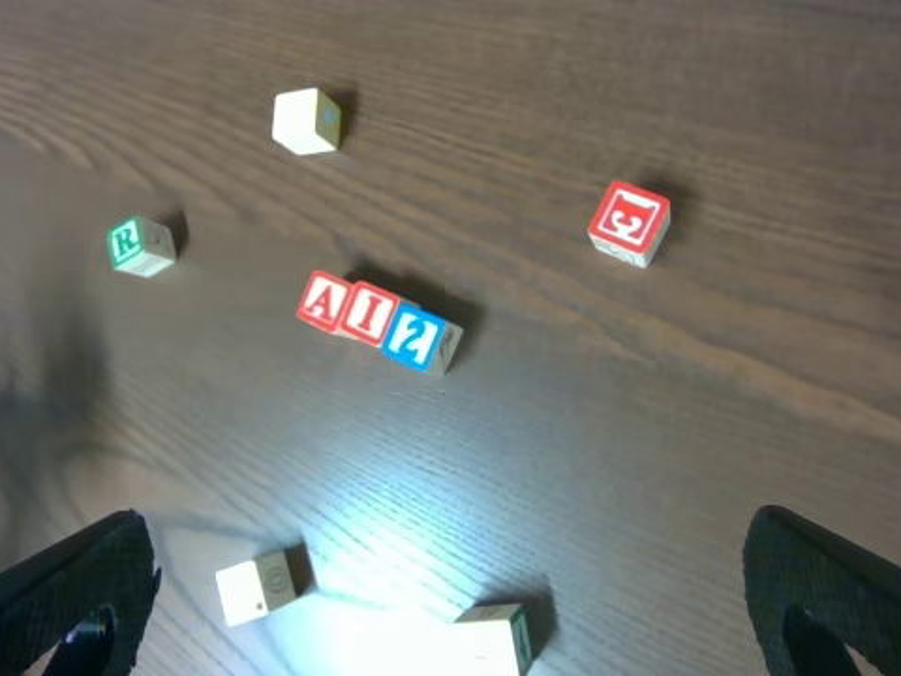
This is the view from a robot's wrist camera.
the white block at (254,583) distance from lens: 347 millimeters
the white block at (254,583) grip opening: 39 millimeters
